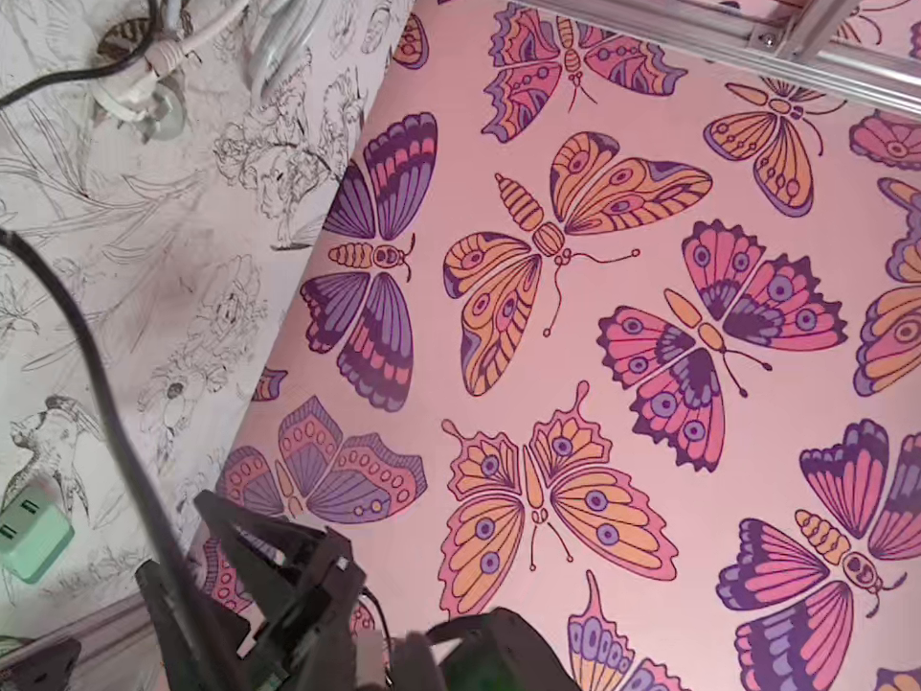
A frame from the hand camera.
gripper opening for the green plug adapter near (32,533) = 2 inches
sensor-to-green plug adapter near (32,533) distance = 16 inches
